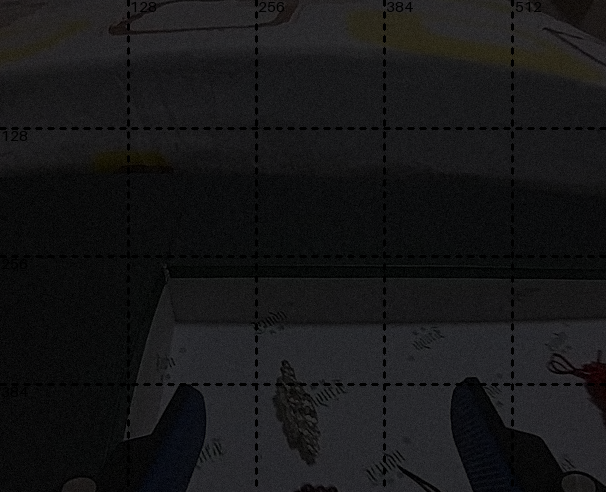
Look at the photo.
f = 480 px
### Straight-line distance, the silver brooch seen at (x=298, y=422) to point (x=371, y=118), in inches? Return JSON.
{"value_in": 10.8}

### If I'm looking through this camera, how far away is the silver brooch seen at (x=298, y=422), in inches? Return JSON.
{"value_in": 7.4}

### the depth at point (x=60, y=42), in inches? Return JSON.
{"value_in": 18.0}

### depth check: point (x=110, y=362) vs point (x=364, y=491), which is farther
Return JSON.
{"value": "point (x=110, y=362)"}

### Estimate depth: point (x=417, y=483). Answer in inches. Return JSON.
{"value_in": 6.6}

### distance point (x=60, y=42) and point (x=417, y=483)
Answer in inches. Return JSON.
{"value_in": 21.1}

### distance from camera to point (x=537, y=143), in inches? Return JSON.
{"value_in": 15.2}

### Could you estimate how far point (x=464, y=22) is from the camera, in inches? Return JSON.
{"value_in": 20.4}

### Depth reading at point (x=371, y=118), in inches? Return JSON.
{"value_in": 15.3}

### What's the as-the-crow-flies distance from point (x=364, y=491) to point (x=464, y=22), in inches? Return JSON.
{"value_in": 21.2}

